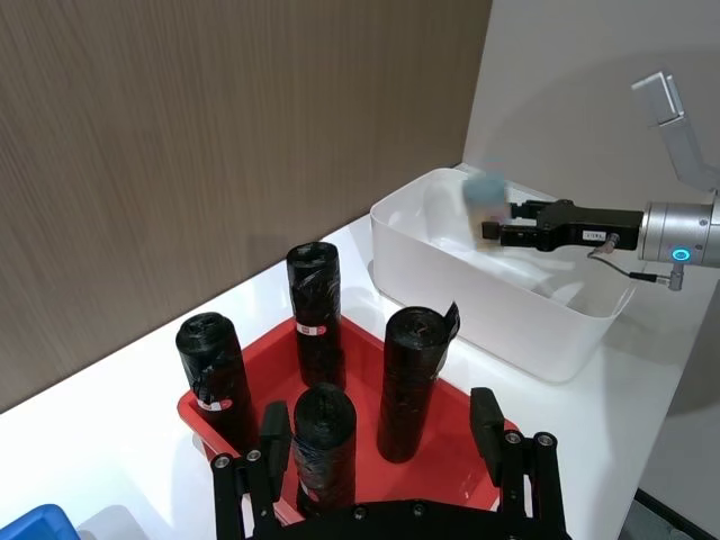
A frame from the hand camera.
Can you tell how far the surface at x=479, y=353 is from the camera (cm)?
Approximately 52 centimetres.
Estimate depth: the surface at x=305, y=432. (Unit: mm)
I'd estimate 256 millimetres.
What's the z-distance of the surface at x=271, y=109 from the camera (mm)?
520 millimetres, roughly.
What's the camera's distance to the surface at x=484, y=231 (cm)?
It's 48 centimetres away.
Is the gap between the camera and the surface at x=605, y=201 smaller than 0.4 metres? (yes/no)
no
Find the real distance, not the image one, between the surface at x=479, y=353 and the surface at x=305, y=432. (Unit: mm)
Somewhere around 318 millimetres.
